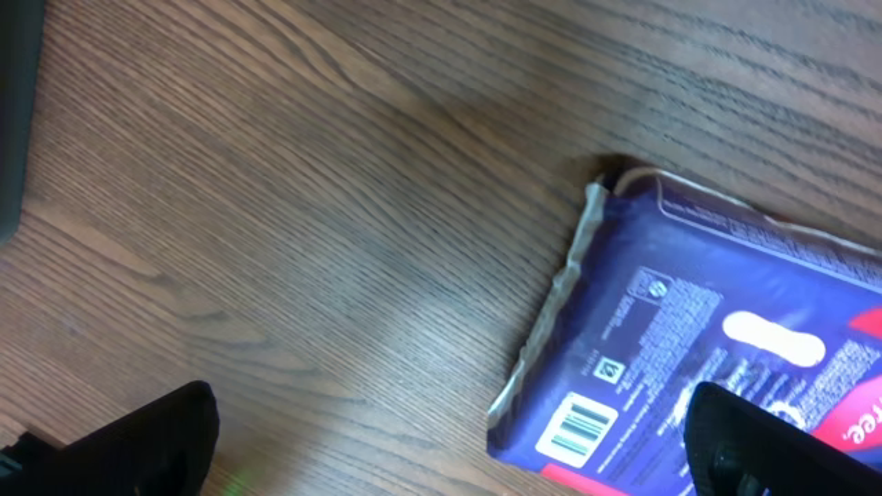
Prompt: Find x, y, z, in centimeters, such that the barcode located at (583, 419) is at the fingertip point plus (x, y, z) along the camera axes x right, y down, z forward.
Response: 5.2, 2.8, 6.7

Prompt: In centimeters, what is the displacement from the camera's optical center to the purple packet? Use the axes x right, y down, z forward.
Response: 8.1, 1.3, 13.7

